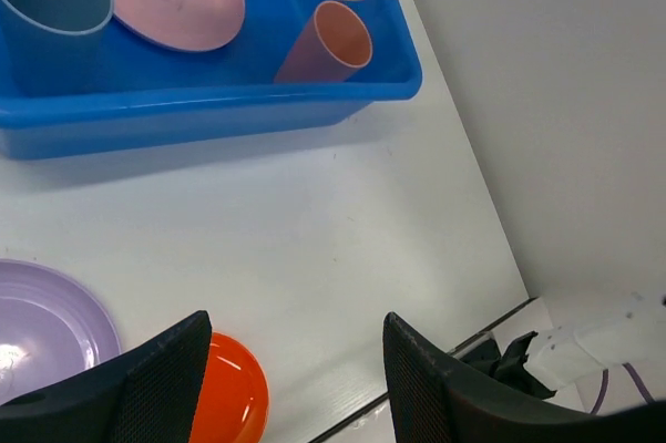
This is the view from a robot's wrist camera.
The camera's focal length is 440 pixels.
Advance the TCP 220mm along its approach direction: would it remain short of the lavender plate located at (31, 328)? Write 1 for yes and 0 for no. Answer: 0
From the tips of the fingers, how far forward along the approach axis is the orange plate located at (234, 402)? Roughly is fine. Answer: 105mm
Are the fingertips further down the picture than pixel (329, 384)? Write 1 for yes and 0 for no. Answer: 0
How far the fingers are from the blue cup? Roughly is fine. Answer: 335mm
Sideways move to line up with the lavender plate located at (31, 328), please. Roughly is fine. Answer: 248mm to the left
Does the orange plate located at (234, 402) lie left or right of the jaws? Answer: left
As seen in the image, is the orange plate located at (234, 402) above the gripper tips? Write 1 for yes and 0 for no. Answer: 0
